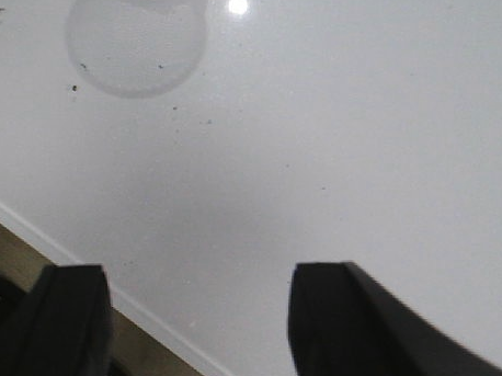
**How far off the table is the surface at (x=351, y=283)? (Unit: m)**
around 0.212 m

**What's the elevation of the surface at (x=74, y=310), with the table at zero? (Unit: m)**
around 0.217 m

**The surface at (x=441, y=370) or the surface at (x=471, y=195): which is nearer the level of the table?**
the surface at (x=471, y=195)

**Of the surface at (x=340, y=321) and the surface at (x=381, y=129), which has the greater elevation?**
the surface at (x=340, y=321)

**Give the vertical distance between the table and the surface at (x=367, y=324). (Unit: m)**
around 0.221 m

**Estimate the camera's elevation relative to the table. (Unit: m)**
around 0.318 m

